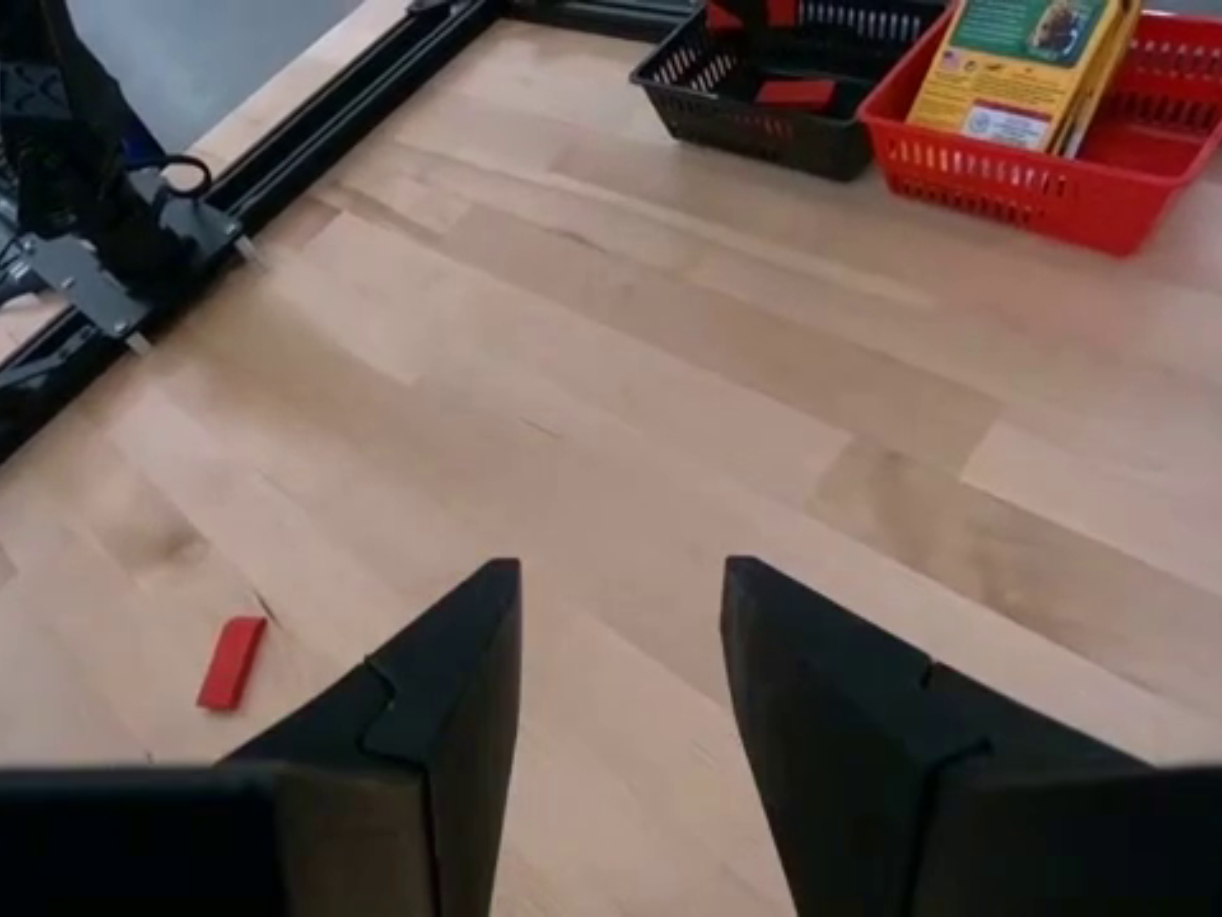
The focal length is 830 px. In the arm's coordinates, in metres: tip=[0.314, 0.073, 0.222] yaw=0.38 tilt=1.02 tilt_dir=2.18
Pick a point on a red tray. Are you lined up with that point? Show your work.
Red tray: pixel (1093, 199)
Where the gripper would land if it went straight down: (809, 873)
Gap right in the image ≈ 0.176 m
Gap up in the image ≈ 0.267 m
Image right, in the arm's axes = (cos(yaw), sin(yaw)) = (cos(0.38), sin(0.38)) = (0.929, 0.371)
Image up, in the arm's axes = (-sin(yaw), cos(yaw)) = (-0.371, 0.929)
Move = gap right × image right + gap up × image up = 0.176 × (0.929, 0.371) + 0.267 × (-0.371, 0.929) = (0.064, 0.313) m
Goal = tip + move = (0.314, 0.073) + (0.064, 0.313) = (0.378, 0.386) m
Length of the move = √(0.064² + 0.313²) = 0.319 m
Lined up (within 0.02 m)? 0.319 ≥ 0.02, so no
